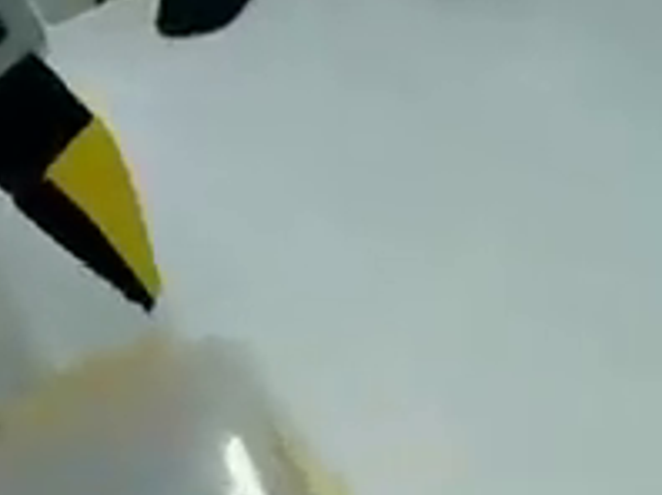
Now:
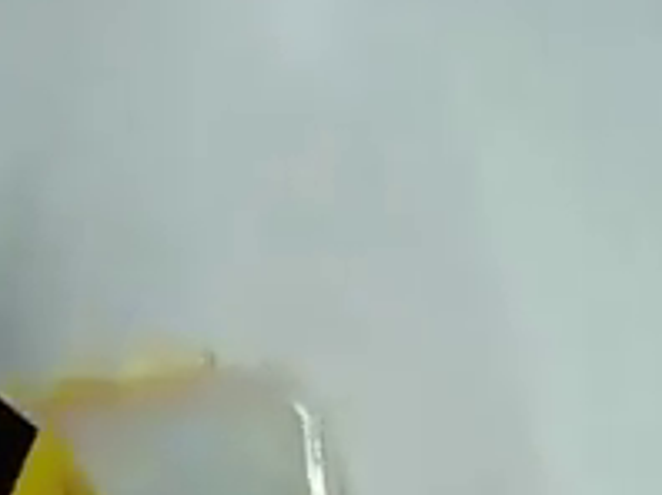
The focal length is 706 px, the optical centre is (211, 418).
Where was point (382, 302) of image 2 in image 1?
[255, 314]
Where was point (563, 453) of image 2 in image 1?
[427, 369]
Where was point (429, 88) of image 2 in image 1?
[241, 155]
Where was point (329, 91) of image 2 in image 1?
[164, 180]
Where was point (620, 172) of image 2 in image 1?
[404, 169]
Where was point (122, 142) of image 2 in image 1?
[8, 261]
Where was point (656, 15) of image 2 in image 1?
[403, 44]
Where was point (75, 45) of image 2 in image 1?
out of view
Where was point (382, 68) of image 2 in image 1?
[200, 151]
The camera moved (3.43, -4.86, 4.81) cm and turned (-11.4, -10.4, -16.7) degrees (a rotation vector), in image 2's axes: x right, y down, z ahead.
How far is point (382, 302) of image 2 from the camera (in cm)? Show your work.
Same point in image 1: (255, 314)
Lens distortion: small
Without the rotation = (255, 314) rotated by (11.4, 10.4, 16.7) degrees = (443, 198)
Disparity in y = 198 - 302 = -104 px
Pixels from centre = 198 - 418 = -220 px
Depth = (focal length * move down - pixels from centre * move ahead) / disparity = (706 * (-4.86) - (-220) * 4.81) / (-104) = (-3431.16 - (-1058.2)) / (-104) = -2372.96 / (-104) = 22.8 cm
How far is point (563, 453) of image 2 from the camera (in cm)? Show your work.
Same point in image 1: (427, 369)
Lens distortion: too large to triangulate
Depth ≈ 19.7 cm
